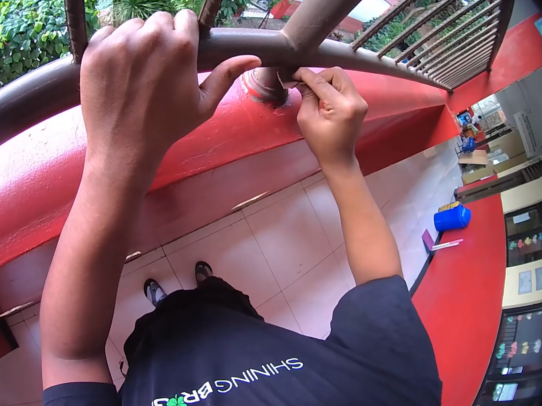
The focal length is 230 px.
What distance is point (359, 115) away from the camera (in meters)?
0.226

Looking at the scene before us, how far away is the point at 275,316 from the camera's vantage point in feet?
4.842

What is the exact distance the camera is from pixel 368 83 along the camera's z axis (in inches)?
17.83

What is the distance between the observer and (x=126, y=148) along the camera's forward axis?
12.2 centimetres

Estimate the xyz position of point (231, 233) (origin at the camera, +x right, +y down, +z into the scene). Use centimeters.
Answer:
(-25.6, 20.0, 147.4)

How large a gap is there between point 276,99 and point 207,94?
0.147 metres

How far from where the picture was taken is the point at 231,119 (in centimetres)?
24.6

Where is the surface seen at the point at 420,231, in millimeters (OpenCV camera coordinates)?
(1995, 365, 2549)

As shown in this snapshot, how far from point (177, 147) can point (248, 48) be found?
0.120 meters

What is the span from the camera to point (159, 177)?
0.193 meters

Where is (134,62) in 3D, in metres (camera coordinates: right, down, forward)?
(-0.079, -0.086, 0.100)

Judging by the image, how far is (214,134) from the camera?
0.232 m

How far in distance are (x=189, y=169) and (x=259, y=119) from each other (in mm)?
110

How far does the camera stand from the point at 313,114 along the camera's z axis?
24.6 cm

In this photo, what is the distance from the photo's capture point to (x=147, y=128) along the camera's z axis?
126 millimetres
